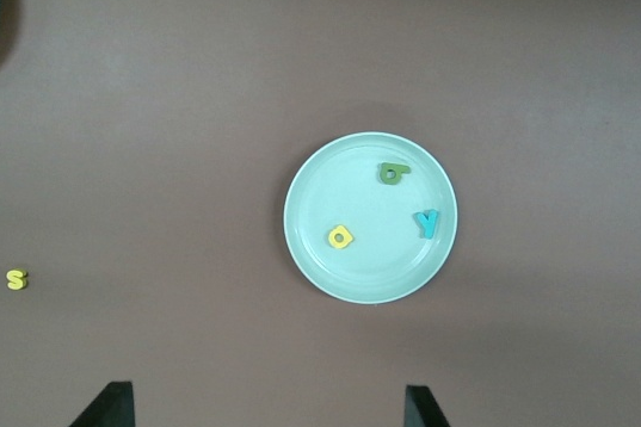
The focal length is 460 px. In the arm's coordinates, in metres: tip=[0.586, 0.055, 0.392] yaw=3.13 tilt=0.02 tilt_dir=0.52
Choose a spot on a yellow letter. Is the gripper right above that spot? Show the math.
Yellow letter: at (339, 236)
Going straight down, the gripper lands at: (297, 236)
Offset right in the image: about 0.050 m
Offset up in the image: about -0.001 m
Image right, in the arm's axes = (cos(yaw), sin(yaw)) = (cos(3.13), sin(3.13)) = (-1.000, 0.012)
Image up, in the arm's axes = (-sin(yaw), cos(yaw)) = (-0.012, -1.000)
Move = offset right * image right + offset up * image up = 0.050 * (-1.000, 0.012) + (-0.001) * (-0.012, -1.000) = (-0.050, 0.002) m
Target = tip + move = (0.586, 0.055) + (-0.050, 0.002) = (0.536, 0.057) m
Distance to move = sqrt((-0.050)^2 + 0.002^2) = 0.050 m
Lined up (within 0.02 m)? 0.050 >= 0.02, so no
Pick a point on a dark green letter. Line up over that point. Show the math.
Dark green letter: at (393, 173)
Going straight down, the gripper lands at: (297, 236)
Offset right in the image: about 0.111 m
Offset up in the image: about 0.073 m
Image right, in the arm's axes = (cos(yaw), sin(yaw)) = (cos(3.13), sin(3.13)) = (-1.000, 0.012)
Image up, in the arm's axes = (-sin(yaw), cos(yaw)) = (-0.012, -1.000)
Move = offset right * image right + offset up * image up = 0.111 * (-1.000, 0.012) + 0.073 * (-0.012, -1.000) = (-0.112, -0.072) m
Target = tip + move = (0.586, 0.055) + (-0.112, -0.072) = (0.474, -0.017) m
Distance to move = sqrt((-0.112)^2 + (-0.072)^2) = 0.133 m
Already lined up (within 0.02 m)? 0.133 >= 0.02, so no
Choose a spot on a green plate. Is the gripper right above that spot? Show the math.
Green plate: at (373, 277)
Going straight down, the gripper lands at: (297, 236)
Offset right in the image: about 0.091 m
Offset up in the image: about -0.051 m
Image right, in the arm's axes = (cos(yaw), sin(yaw)) = (cos(3.13), sin(3.13)) = (-1.000, 0.012)
Image up, in the arm's axes = (-sin(yaw), cos(yaw)) = (-0.012, -1.000)
Move = offset right * image right + offset up * image up = 0.091 * (-1.000, 0.012) + (-0.051) * (-0.012, -1.000) = (-0.090, 0.052) m
Target = tip + move = (0.586, 0.055) + (-0.090, 0.052) = (0.496, 0.107) m
Distance to move = sqrt((-0.090)^2 + 0.052^2) = 0.104 m
Lined up (within 0.02 m)? 0.104 >= 0.02, so no
